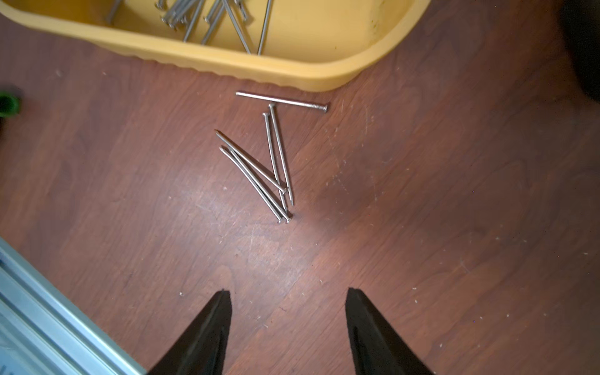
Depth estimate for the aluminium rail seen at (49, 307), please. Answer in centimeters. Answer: Maybe 21 cm.
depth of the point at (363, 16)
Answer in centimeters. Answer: The point at (363, 16) sits about 15 cm away.
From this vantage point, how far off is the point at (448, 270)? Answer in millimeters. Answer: I'd estimate 161 mm.
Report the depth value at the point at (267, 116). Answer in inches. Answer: Approximately 6 in.
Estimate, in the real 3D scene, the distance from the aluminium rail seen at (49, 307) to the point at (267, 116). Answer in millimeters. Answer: Estimated: 281 mm.
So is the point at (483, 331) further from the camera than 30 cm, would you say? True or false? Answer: false
